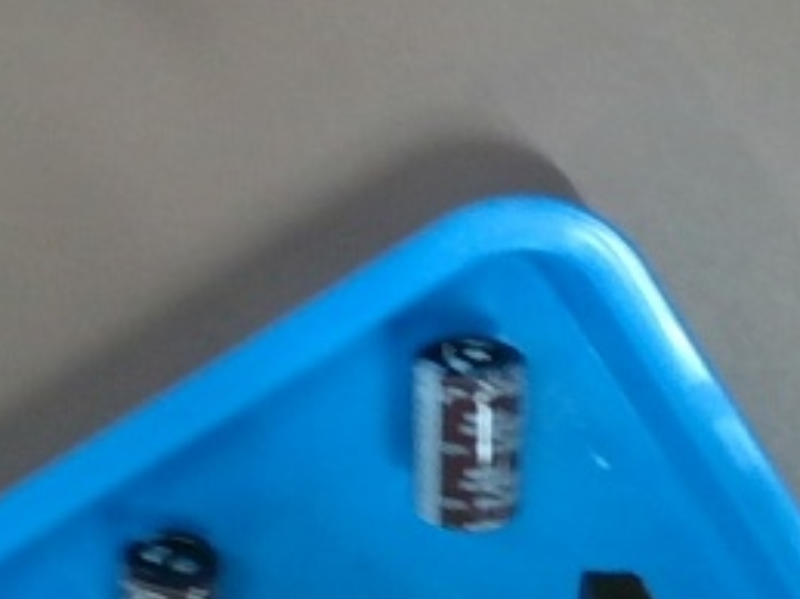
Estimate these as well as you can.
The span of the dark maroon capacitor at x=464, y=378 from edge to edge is 2.9 cm.
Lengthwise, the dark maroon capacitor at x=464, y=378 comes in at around 5.1 cm.
